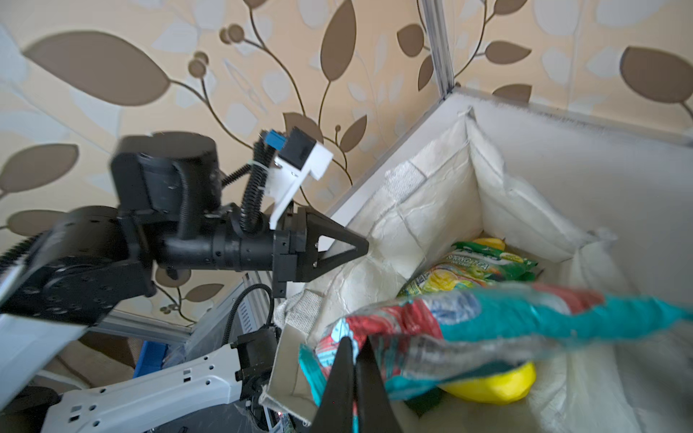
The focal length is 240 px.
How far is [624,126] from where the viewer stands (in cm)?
46.0

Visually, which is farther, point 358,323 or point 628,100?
point 628,100

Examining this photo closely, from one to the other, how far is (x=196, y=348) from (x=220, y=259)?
586 millimetres

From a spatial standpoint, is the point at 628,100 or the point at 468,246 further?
the point at 628,100

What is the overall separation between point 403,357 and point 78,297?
0.238m

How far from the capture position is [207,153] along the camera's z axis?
19.5 centimetres

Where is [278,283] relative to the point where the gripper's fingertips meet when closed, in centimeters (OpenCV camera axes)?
(-6.8, 1.1, 12.3)

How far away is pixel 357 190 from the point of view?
67.1 centimetres

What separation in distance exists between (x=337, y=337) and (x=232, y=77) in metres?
0.514

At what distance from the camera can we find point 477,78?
0.663 metres

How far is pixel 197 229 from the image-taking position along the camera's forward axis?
0.201 m

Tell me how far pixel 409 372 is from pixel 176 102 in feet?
1.761

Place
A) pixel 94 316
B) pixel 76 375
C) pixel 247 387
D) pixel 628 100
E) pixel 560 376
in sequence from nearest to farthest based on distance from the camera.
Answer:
pixel 94 316 → pixel 560 376 → pixel 247 387 → pixel 628 100 → pixel 76 375

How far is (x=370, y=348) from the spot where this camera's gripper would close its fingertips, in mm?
14

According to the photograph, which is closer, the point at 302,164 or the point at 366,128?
the point at 302,164

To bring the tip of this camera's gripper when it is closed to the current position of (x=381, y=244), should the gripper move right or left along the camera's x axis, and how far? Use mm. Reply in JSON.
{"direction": "right", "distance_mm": 34}

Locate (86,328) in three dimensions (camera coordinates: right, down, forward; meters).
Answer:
(-0.218, 0.090, 0.197)

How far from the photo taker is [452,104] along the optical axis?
688 mm

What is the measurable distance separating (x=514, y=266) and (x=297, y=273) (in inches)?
10.56

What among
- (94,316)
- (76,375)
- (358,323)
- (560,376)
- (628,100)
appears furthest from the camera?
(76,375)

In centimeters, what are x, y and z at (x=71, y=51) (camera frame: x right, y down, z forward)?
(-40.3, -21.0, 34.5)

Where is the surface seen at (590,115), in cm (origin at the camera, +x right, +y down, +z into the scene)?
(48.8, -18.5, 50.4)

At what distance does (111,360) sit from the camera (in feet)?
1.899

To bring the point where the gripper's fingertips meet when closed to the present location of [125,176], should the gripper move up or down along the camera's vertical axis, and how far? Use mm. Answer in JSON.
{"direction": "up", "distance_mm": 73}

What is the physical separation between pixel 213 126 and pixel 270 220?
0.356 m

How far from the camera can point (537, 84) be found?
1.805 feet

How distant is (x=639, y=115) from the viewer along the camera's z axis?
443mm
